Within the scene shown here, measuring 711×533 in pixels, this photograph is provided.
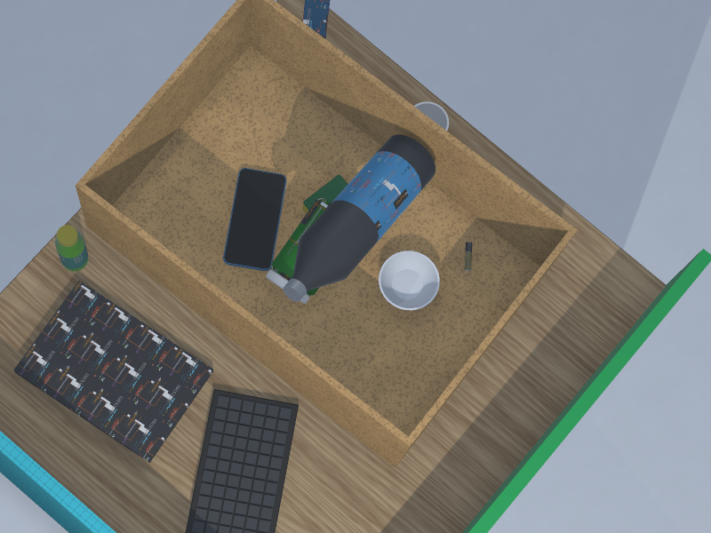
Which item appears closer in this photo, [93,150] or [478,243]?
[478,243]

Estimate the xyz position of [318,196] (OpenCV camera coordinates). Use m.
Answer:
(-0.057, -0.107, 2.723)

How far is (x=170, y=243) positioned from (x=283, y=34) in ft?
1.199

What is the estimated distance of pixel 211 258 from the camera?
2.729m

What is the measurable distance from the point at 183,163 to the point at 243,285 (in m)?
0.217

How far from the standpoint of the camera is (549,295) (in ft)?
9.043

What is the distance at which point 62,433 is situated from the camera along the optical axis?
2.649 m

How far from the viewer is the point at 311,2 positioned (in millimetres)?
2670

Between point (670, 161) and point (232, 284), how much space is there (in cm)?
140.4

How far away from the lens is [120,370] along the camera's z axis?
266.1 cm

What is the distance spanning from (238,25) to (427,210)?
0.412m

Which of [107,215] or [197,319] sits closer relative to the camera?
[107,215]

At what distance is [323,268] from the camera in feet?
8.249

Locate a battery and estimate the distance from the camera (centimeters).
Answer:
(468, 256), 274.8 centimeters

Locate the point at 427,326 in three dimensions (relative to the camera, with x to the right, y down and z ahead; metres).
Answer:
(0.111, 0.092, 2.727)

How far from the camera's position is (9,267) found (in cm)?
363.8

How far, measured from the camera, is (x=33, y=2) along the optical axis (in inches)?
148.94
